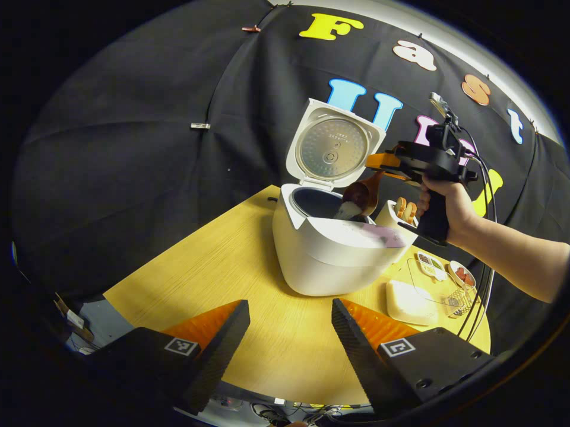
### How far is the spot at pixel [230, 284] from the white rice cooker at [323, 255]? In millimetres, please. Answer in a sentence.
The distance from the spot at pixel [230, 284] to the white rice cooker at [323, 255] is 196 mm.

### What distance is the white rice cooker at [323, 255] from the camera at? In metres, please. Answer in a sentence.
From the lens, the white rice cooker at [323, 255] is about 0.272 m away.

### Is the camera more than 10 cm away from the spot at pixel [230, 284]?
Yes.

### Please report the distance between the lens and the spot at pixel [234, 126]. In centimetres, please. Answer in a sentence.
In this image, the depth of the spot at pixel [234, 126] is roughly 76.3 cm.

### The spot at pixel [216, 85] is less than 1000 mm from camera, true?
Yes.

